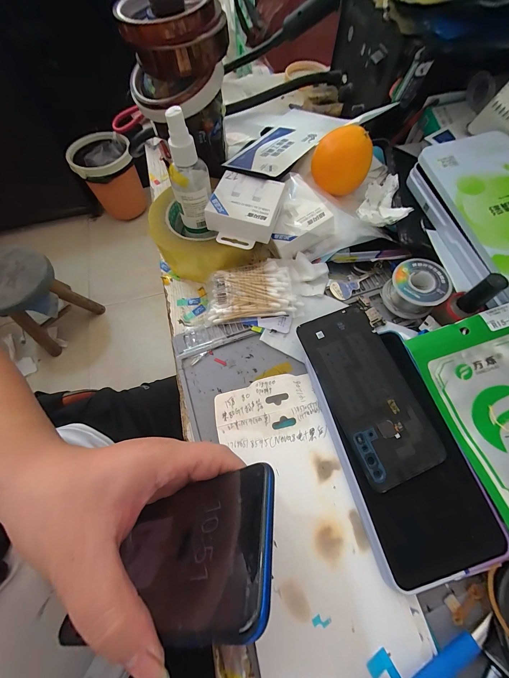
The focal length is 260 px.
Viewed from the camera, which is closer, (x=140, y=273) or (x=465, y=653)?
(x=465, y=653)

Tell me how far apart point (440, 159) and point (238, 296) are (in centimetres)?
25.4

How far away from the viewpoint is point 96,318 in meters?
1.132

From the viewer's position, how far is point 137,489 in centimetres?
14.9

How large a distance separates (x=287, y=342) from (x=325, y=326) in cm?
4.2

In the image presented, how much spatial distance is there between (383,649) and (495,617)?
0.080 m

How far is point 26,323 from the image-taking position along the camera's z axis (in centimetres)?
90.5

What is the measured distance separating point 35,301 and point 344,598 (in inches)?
42.92

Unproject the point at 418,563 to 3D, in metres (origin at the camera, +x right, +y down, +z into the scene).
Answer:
(0.118, 0.161, 0.185)

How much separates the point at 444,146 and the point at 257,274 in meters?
0.239

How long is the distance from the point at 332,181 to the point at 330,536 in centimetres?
36.3

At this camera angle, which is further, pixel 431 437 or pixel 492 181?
pixel 492 181

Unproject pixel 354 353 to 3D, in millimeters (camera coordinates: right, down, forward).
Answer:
(96, 14, 246)

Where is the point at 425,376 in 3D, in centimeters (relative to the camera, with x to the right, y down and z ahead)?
(15.3, 3.3, 23.1)

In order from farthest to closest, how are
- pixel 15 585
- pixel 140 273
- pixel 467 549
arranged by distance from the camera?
pixel 140 273 > pixel 15 585 > pixel 467 549

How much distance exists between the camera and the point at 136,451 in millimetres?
161

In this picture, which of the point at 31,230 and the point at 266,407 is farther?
the point at 31,230

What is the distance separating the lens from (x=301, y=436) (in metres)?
0.229

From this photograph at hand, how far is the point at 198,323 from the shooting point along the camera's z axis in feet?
0.942

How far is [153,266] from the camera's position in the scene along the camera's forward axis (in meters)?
1.234

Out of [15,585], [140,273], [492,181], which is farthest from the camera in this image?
[140,273]

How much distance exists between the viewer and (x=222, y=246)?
273 mm

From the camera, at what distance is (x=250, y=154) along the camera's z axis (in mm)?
339
